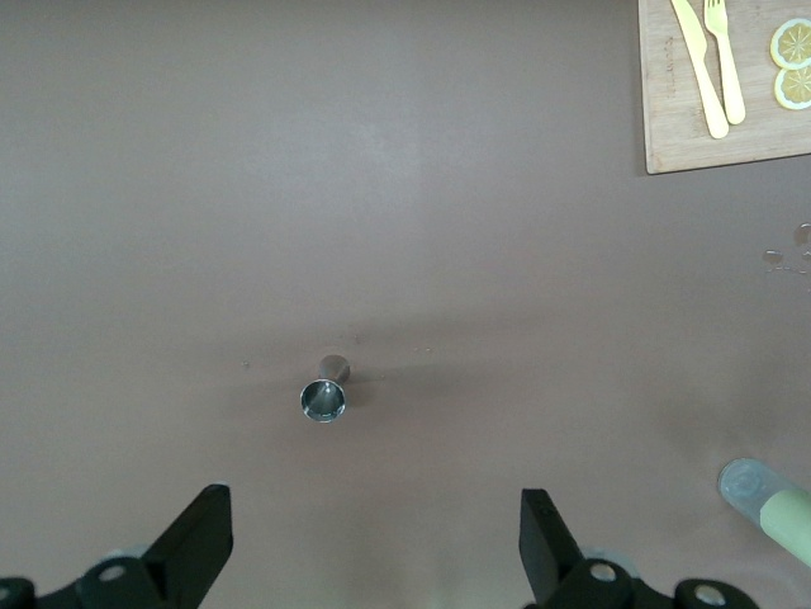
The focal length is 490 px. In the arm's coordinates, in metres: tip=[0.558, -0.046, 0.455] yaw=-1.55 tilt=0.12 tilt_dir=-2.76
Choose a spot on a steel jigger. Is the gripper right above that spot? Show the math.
Steel jigger: at (326, 392)
Going straight down, the gripper lands at: (385, 284)
Gap right in the picture ≈ -0.070 m
Gap up in the picture ≈ -0.109 m
Picture right, in the arm's axes = (cos(yaw), sin(yaw)) = (cos(-1.55), sin(-1.55)) = (0.021, -1.000)
Picture up, in the arm's axes = (-sin(yaw), cos(yaw)) = (1.000, 0.021)
Move = gap right · picture right + gap up · picture up = -0.070 · (0.021, -1.000) + (-0.109) · (1.000, 0.021) = (-0.110, 0.068) m
Target = tip + move = (0.558, -0.046) + (-0.110, 0.068) = (0.448, 0.022) m
Distance to move = √((-0.110)² + 0.068²) = 0.129 m
Lined up (within 0.02 m)? 0.129 ≥ 0.02, so no
